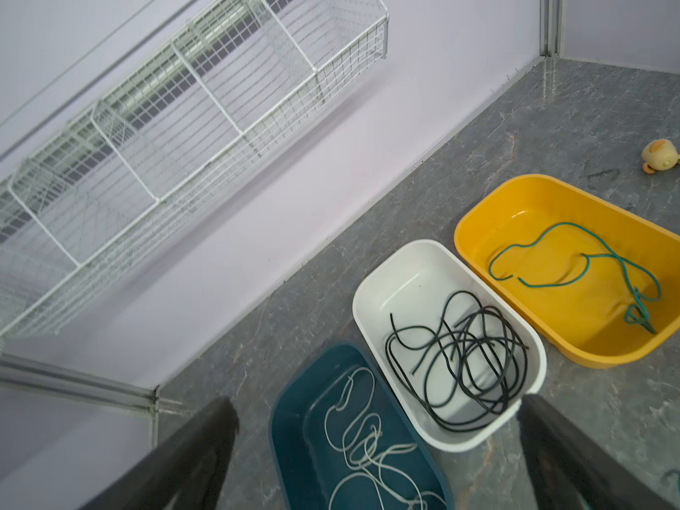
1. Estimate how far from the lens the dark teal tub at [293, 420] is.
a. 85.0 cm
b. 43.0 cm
b. 43.0 cm
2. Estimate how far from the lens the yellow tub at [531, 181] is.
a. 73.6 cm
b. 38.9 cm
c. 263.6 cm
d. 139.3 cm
b. 38.9 cm
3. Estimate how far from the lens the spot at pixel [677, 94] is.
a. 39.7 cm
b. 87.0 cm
a. 39.7 cm
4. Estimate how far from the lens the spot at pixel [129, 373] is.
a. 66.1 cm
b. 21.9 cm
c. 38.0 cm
a. 66.1 cm
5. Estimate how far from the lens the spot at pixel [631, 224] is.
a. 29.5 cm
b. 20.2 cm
a. 29.5 cm
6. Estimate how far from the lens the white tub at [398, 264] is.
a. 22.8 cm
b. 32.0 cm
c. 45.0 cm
c. 45.0 cm
